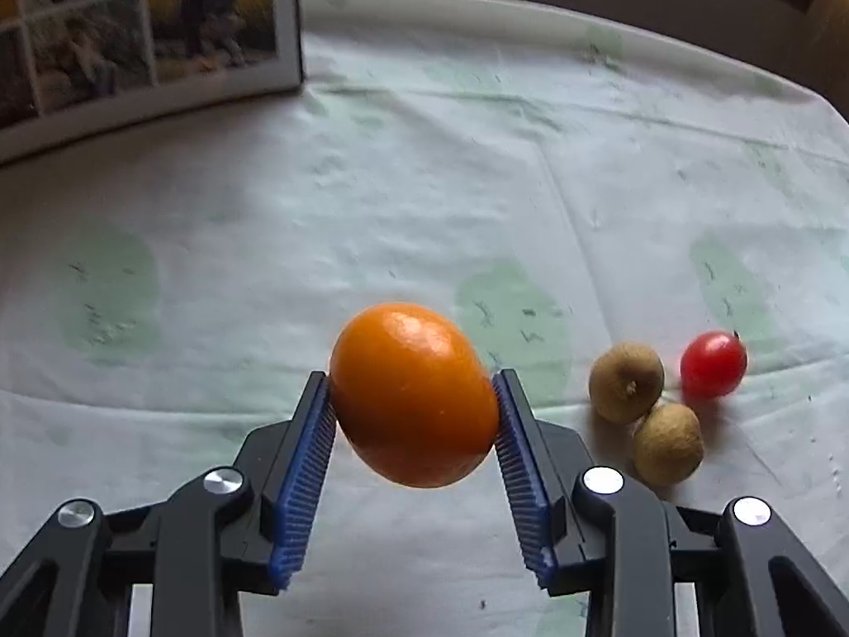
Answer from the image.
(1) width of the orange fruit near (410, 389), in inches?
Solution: 1.3
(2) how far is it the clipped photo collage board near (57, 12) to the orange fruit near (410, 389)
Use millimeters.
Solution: 240
